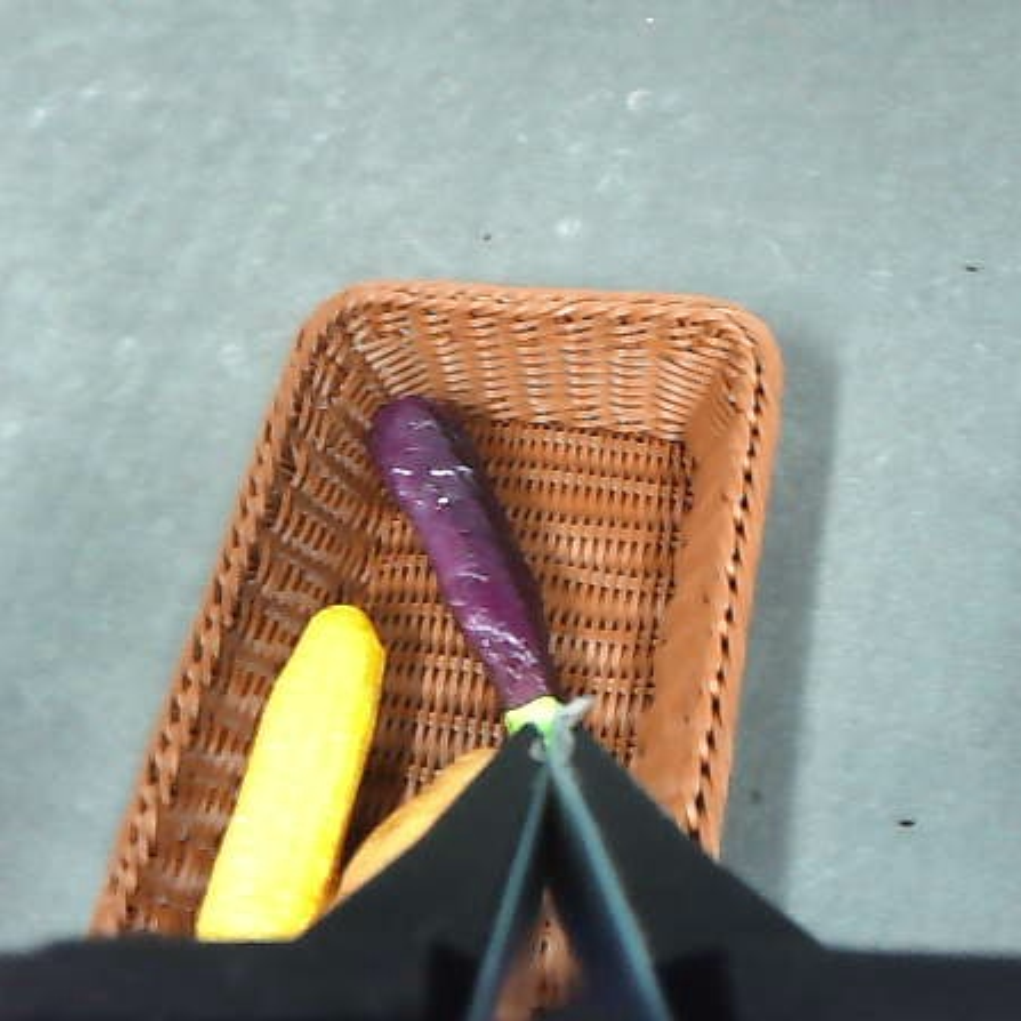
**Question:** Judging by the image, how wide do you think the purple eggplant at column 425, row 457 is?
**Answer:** Looks like 31mm.

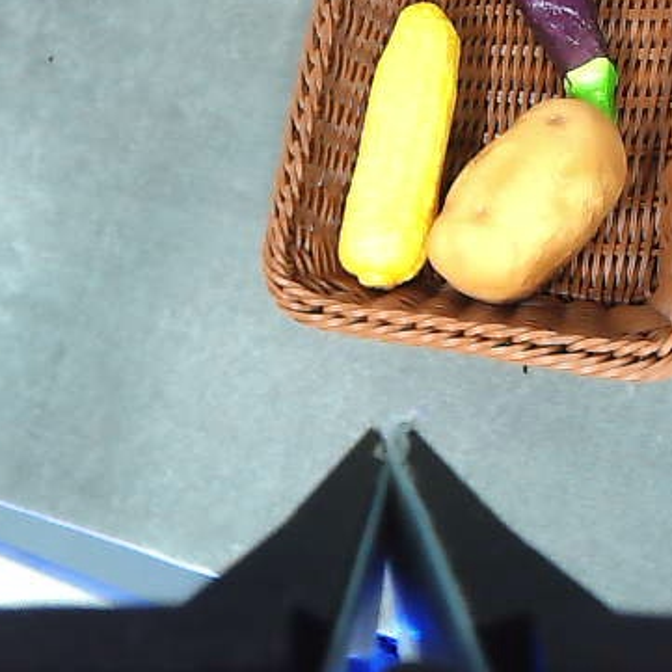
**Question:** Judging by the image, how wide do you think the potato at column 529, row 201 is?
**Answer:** Looks like 55mm.

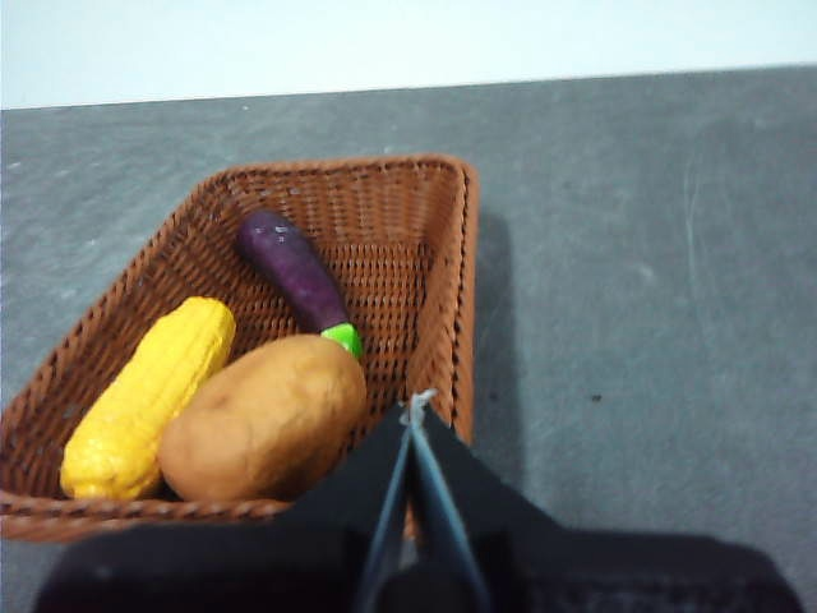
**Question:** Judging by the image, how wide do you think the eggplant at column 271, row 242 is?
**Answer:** Looks like 28mm.

